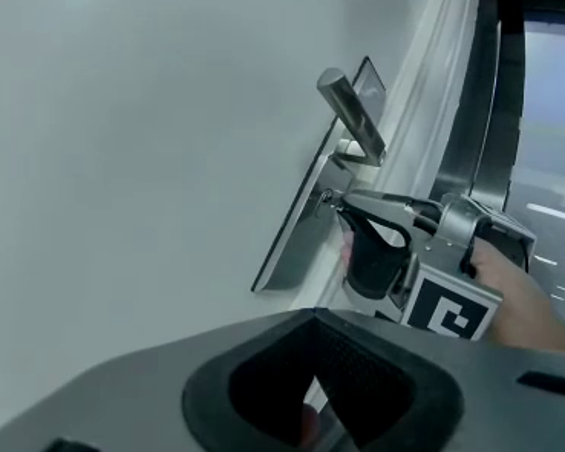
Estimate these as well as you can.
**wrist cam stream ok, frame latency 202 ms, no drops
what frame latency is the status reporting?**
It's reporting a frame latency of 202 ms.

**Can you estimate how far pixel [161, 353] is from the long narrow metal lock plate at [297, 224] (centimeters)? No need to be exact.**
Around 20 centimeters

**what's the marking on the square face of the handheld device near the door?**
It has a black and white blocky marker pattern, like a fiducial tag.

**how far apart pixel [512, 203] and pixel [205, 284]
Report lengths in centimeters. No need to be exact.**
Around 76 centimeters

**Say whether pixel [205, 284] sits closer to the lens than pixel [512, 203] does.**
Yes

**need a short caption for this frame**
A hand-held gripper is held up near the handle and lock plate of a white door.

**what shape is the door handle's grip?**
It's a straight, round cylindrical bar.

